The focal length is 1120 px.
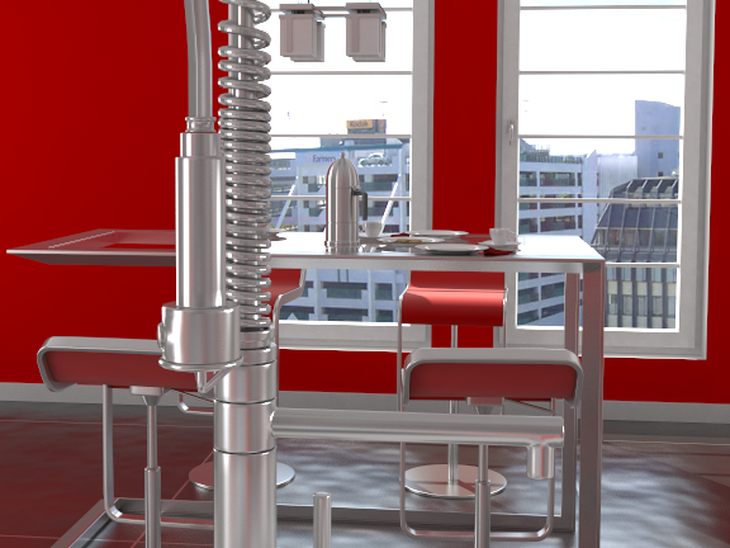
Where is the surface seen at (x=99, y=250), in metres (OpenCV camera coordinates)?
(-0.77, -0.07, 3.23)

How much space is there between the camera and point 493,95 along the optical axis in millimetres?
5336

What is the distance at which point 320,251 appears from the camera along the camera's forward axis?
324 centimetres

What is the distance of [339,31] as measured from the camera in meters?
5.49

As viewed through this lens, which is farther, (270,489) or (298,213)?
(298,213)

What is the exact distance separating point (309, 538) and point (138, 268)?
87.9 inches

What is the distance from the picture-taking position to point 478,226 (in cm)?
541

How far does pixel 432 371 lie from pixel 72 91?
3563 millimetres

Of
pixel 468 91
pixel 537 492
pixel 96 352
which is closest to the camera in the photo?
pixel 96 352

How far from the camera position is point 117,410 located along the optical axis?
5543mm

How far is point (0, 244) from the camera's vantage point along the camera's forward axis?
565 centimetres

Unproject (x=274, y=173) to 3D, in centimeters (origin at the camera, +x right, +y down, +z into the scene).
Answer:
(-45, -51, 560)

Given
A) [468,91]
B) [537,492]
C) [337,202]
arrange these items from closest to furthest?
1. [337,202]
2. [537,492]
3. [468,91]

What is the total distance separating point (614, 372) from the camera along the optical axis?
5.43 metres

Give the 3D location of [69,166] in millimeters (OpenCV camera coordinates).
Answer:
(-1481, -536, 5575)

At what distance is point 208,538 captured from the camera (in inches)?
149

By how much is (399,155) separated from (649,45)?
1.31 metres

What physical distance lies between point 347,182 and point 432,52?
220 cm

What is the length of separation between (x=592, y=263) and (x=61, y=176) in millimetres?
3323

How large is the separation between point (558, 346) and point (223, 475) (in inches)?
196

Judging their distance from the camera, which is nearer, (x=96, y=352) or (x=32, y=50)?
(x=96, y=352)

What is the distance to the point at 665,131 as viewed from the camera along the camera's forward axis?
5401 millimetres
